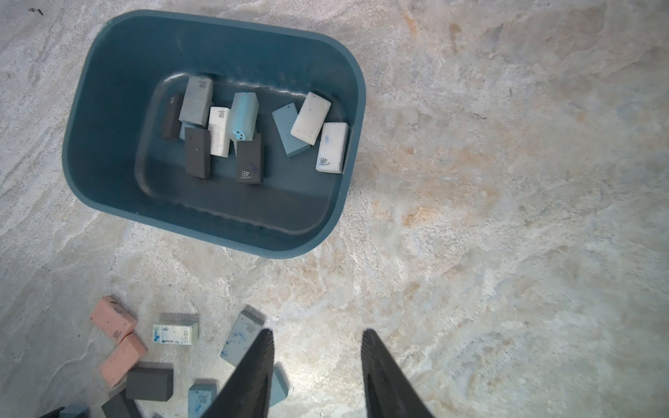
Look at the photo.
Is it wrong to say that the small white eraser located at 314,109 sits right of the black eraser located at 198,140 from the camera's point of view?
no

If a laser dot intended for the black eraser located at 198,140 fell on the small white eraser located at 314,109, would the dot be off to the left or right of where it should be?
right

